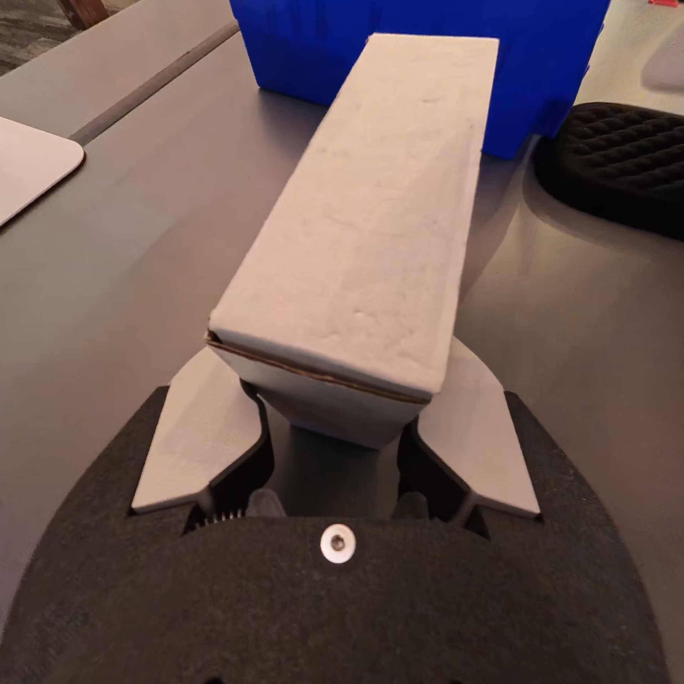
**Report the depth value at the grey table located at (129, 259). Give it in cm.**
20.6

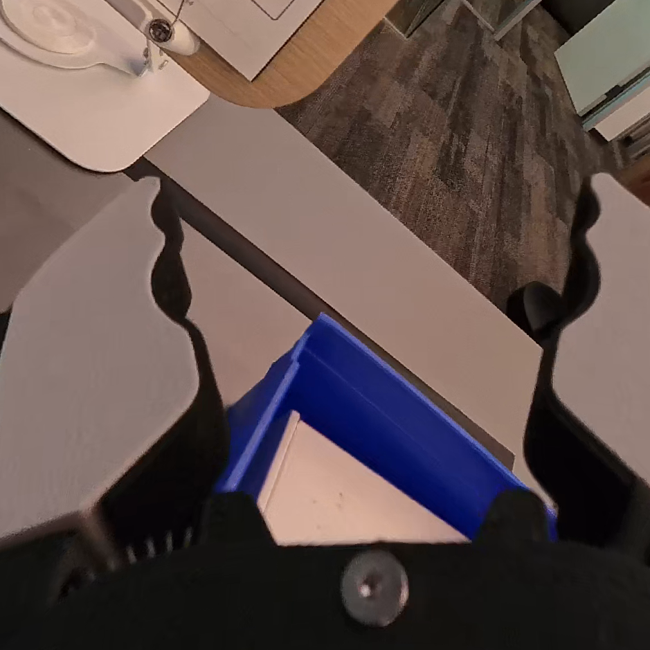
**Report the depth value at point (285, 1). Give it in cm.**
26.5

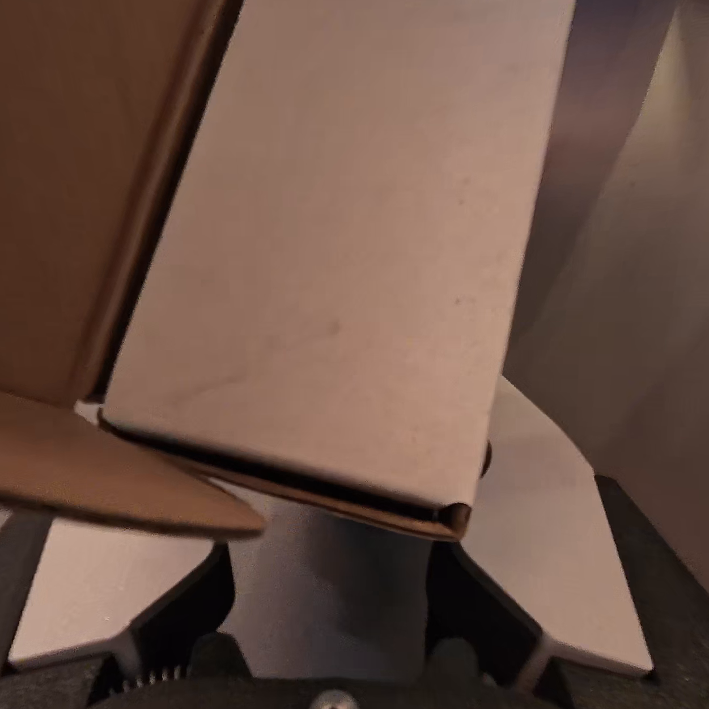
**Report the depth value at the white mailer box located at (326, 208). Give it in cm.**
6.3

